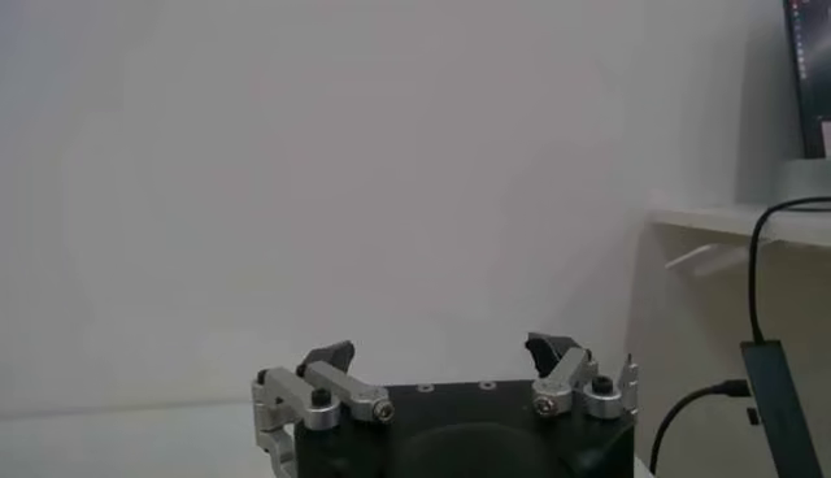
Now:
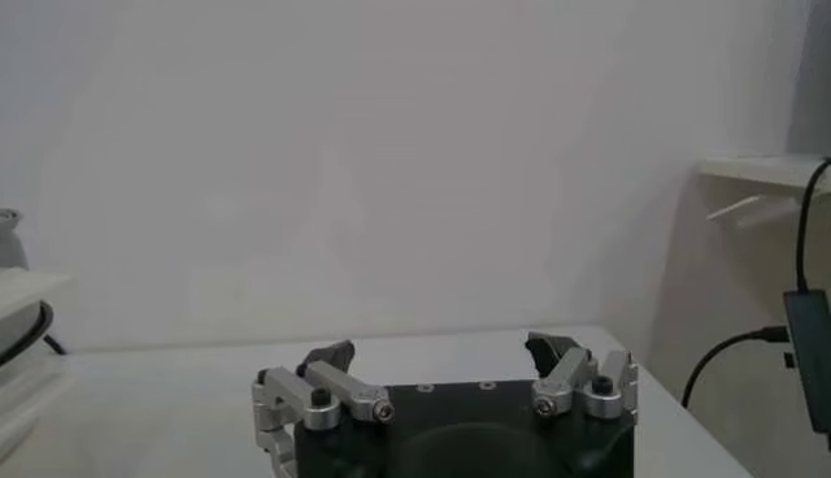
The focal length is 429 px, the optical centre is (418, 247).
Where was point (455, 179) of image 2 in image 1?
[409, 226]
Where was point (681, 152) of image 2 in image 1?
[634, 202]
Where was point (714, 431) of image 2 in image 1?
out of view
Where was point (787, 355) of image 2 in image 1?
[750, 411]
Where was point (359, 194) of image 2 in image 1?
[309, 239]
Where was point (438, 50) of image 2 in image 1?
[392, 97]
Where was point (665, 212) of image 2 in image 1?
[622, 261]
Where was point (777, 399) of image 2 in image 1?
[746, 457]
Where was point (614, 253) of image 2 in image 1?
[574, 303]
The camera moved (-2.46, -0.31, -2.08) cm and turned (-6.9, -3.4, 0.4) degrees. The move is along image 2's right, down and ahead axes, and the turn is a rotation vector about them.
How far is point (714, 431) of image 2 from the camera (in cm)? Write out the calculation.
Same point in image 1: out of view, so can't triangulate
Estimated depth ≈ 53.4 cm
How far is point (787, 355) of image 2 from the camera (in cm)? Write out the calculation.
Same point in image 1: (750, 411)
Lens distortion: small
Without the rotation = (750, 411) rotated by (6.9, 3.4, -0.4) degrees = (780, 358)
Shift in x = 780 - 787 = -7 px, too small to triangulate
Estimated depth ≈ 34.3 cm
